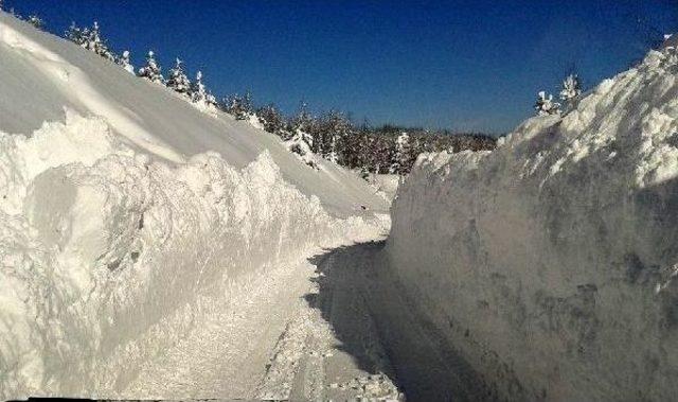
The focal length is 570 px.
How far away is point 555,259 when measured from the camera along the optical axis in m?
7.84

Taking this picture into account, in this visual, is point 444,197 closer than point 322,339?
No

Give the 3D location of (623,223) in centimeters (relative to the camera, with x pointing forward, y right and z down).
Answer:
(661, 332, 26)

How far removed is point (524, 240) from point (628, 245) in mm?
2561

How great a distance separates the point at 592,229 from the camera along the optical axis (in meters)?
7.14

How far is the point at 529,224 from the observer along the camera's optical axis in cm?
891

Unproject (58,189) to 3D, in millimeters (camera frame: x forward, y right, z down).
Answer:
(9023, -4462, -186)

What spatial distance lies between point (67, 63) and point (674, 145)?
75.9ft

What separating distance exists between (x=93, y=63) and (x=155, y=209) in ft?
72.6

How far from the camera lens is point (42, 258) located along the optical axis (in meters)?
7.71

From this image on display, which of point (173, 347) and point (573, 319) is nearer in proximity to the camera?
point (573, 319)

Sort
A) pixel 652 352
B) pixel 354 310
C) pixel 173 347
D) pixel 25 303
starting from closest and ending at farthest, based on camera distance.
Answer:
pixel 652 352 < pixel 25 303 < pixel 173 347 < pixel 354 310

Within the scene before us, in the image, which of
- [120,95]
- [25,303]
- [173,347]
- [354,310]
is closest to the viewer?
[25,303]

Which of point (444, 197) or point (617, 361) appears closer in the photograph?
point (617, 361)

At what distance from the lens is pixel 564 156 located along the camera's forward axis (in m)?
8.31

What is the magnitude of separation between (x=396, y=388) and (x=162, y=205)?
6.10 m

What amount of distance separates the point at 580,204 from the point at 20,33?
79.9 ft

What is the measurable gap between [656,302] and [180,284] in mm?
9139

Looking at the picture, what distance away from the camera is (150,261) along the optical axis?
417 inches

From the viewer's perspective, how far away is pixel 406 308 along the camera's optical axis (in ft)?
47.8

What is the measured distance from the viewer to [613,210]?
683cm

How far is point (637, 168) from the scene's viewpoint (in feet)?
21.8

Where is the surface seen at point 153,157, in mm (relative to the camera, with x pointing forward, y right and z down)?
(15984, -5245, -1225)
